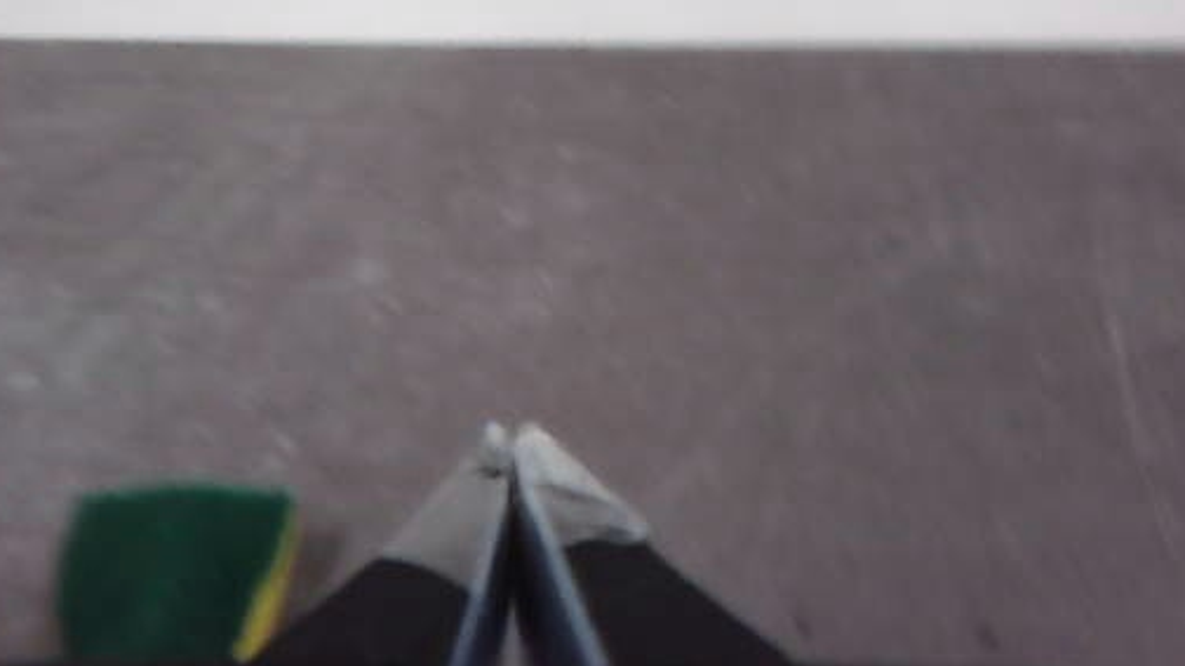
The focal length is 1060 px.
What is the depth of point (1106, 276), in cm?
48.0
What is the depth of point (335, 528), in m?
0.367
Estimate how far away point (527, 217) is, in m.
0.556
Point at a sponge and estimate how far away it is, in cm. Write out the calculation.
Position in the image: (175, 575)
Edge pixels: (59, 574), (288, 574)
Span in the image = 288 - 59 = 229 px
Actual span: about 6.7 cm
Depth = focal length * actual span / span in the image = 1060 * 6.7 / 229 = 31.0 cm
